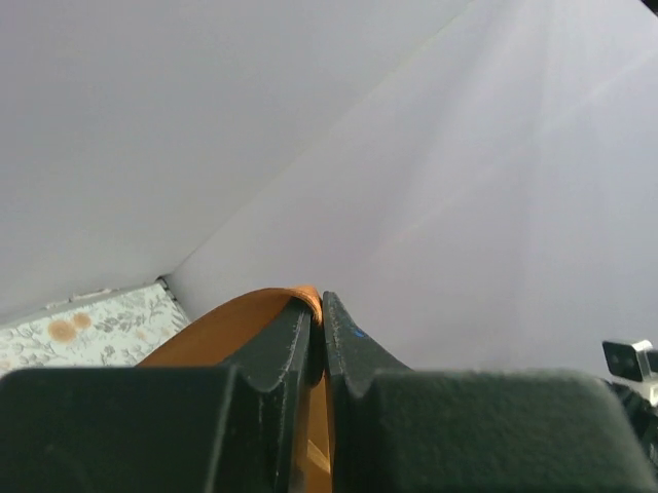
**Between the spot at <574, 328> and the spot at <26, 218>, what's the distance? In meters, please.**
Approx. 0.800 meters

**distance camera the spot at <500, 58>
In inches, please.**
Approx. 26.3 inches

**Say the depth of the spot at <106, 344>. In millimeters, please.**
Approx. 654 millimeters

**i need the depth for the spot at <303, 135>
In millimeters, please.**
Approx. 715 millimeters

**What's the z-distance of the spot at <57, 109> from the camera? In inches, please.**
Approx. 13.0 inches

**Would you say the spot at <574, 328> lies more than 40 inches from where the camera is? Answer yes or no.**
No

